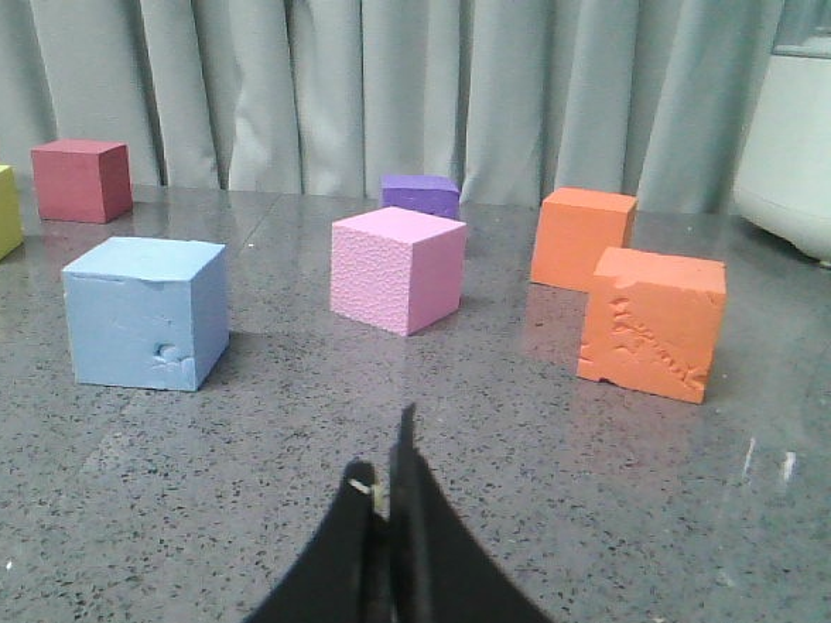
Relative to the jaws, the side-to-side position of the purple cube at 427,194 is 35mm right.
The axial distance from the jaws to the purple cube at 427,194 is 441mm.
